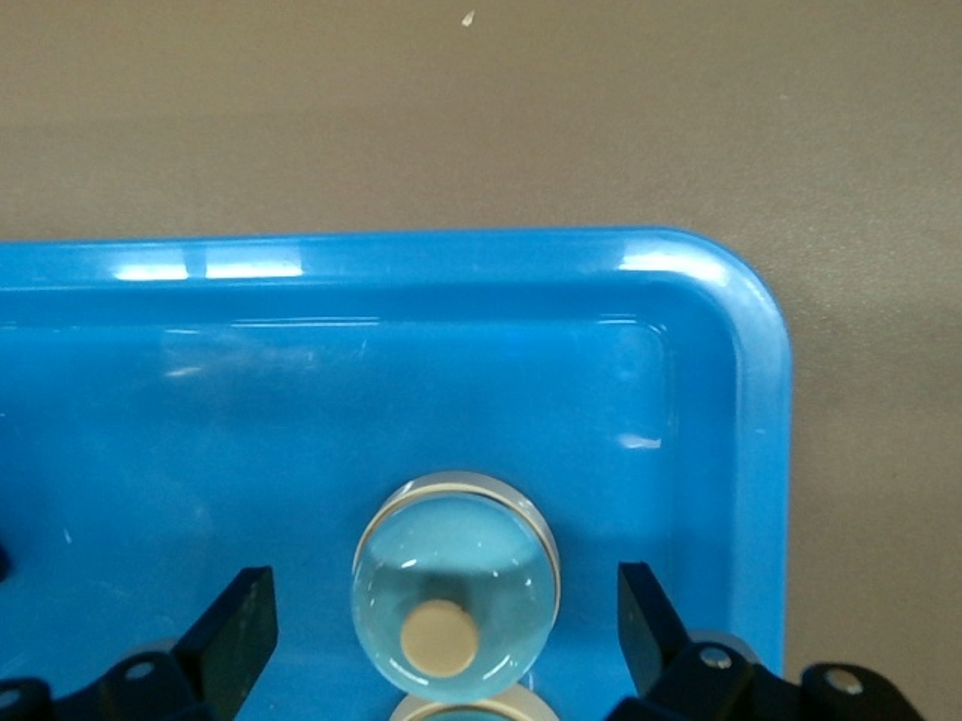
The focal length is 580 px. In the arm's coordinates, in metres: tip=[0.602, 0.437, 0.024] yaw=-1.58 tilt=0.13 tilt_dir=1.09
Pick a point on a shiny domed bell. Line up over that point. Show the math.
Shiny domed bell: at (457, 586)
Spot straight below the gripper: (446, 574)
Gap right in the image ≈ 0.006 m
Gap up in the image ≈ 0.002 m
Image right, in the arm's axes = (cos(yaw), sin(yaw)) = (cos(-1.58), sin(-1.58)) = (-0.009, -1.000)
Image up, in the arm's axes = (-sin(yaw), cos(yaw)) = (1.000, -0.009)
Move = gap right × image right + gap up × image up = 0.006 × (-0.009, -1.000) + 0.002 × (1.000, -0.009) = (0.002, -0.006) m
Target = tip + move = (0.602, 0.437) + (0.002, -0.006) = (0.604, 0.431) m
Distance to move = √(0.002² + (-0.006)²) = 0.006 m
Already lined up (within 0.02 m)? 0.006 < 0.02, so yes
